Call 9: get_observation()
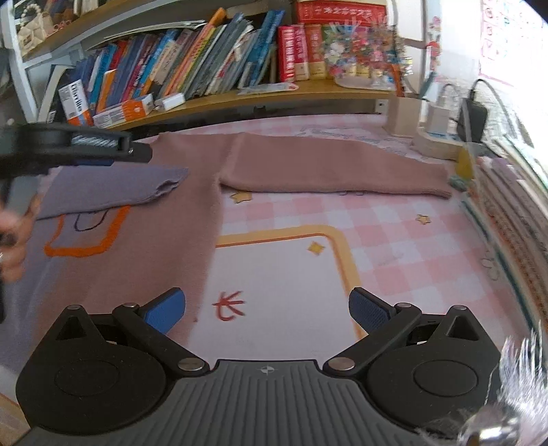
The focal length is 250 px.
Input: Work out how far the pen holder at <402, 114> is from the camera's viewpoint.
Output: ~34.6 cm
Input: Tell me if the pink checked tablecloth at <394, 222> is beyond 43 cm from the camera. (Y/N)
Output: N
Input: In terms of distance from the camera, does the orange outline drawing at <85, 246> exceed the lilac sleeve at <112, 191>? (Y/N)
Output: N
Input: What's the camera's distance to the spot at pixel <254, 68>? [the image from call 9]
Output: ~47.5 cm
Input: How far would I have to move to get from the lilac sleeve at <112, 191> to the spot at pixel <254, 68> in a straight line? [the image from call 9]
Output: ~38.7 cm
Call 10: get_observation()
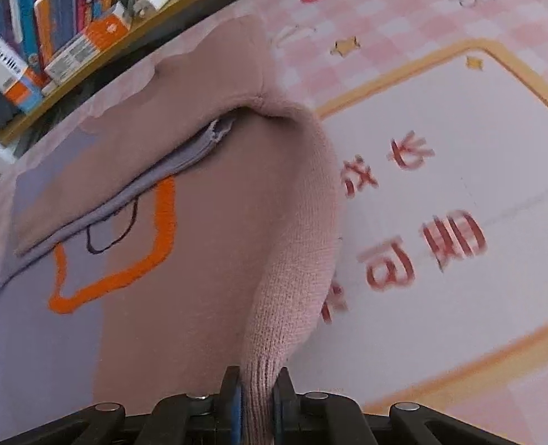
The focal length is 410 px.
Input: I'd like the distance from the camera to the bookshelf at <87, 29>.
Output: ~52.3 cm
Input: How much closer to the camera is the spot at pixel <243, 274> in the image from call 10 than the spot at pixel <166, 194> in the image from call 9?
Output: 9.3 cm
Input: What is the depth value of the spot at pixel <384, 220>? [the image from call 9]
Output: ~23.9 cm
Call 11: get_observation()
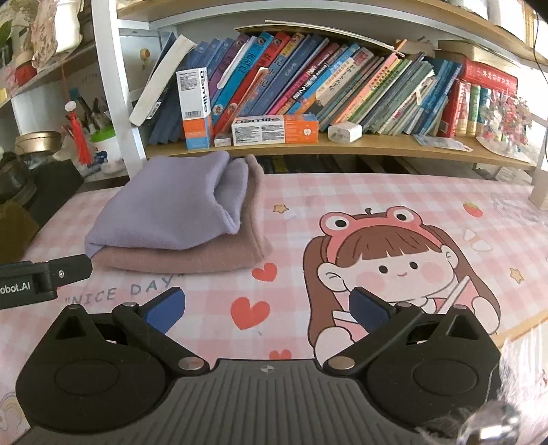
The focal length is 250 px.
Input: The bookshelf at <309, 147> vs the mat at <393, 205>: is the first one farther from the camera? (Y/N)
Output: Y
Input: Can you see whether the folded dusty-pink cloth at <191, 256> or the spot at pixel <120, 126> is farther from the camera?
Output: the spot at pixel <120, 126>
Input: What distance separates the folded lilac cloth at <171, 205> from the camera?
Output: ~25.0 cm
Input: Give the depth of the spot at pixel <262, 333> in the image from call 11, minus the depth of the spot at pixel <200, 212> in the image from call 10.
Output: -8.1 cm
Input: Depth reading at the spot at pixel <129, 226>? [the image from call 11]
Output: ~22.6 cm
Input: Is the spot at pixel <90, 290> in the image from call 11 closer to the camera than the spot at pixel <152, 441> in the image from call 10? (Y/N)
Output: N
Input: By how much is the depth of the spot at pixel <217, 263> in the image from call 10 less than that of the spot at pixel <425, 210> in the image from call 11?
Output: 8.4 cm
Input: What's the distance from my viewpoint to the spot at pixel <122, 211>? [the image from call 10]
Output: ~32.1 cm
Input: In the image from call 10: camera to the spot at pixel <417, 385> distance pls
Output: ~16.0 cm
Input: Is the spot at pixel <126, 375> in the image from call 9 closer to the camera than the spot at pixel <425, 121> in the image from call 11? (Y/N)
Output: Y
